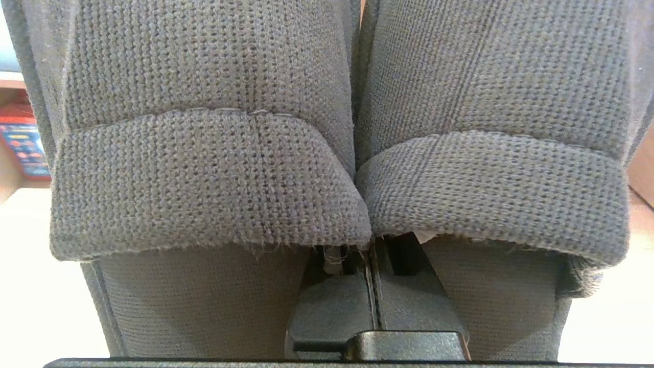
From the camera's viewpoint, the farther of the surface at (26, 332) and the surface at (4, 222) is the surface at (4, 222).
Measured from the camera, the surface at (31, 283) is 748 mm away.
In the real scene, the surface at (4, 222) and the surface at (26, 332) are separated by 318 mm, point to point.
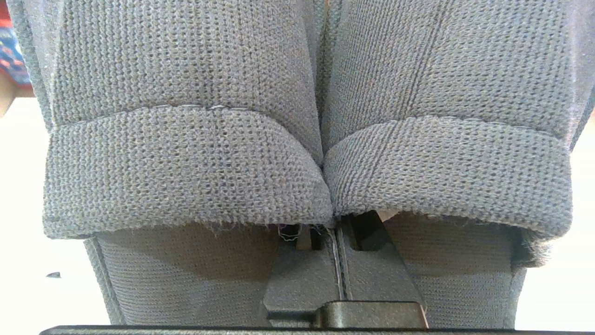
Measured from the camera, the surface at (37, 134) is 769 mm away.
In the real scene, the surface at (55, 271) and the surface at (37, 134) are separated by 366 mm, point to point.
